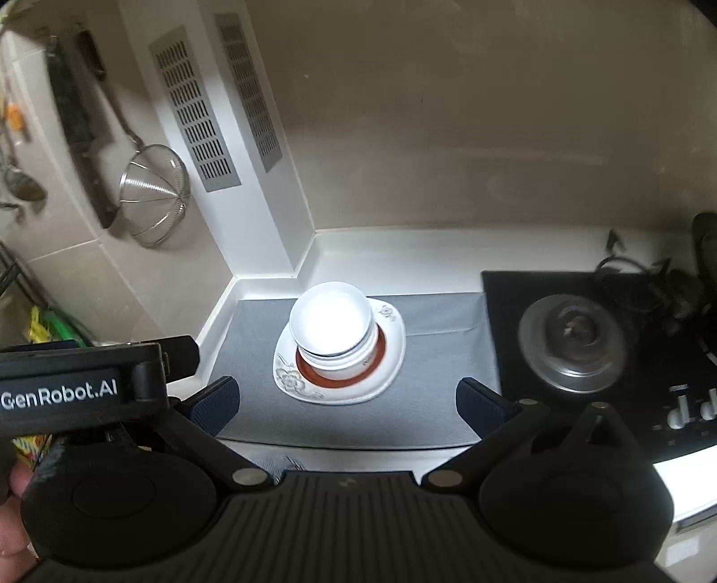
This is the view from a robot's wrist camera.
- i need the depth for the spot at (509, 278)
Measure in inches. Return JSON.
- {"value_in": 24.2}
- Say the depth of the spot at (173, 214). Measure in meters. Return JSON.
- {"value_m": 0.477}
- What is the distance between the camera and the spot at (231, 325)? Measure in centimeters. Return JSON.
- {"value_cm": 65.8}
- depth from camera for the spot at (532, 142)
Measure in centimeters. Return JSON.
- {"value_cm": 51.3}
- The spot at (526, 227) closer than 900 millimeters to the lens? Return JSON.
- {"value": true}
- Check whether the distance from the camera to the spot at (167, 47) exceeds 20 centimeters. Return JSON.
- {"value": true}
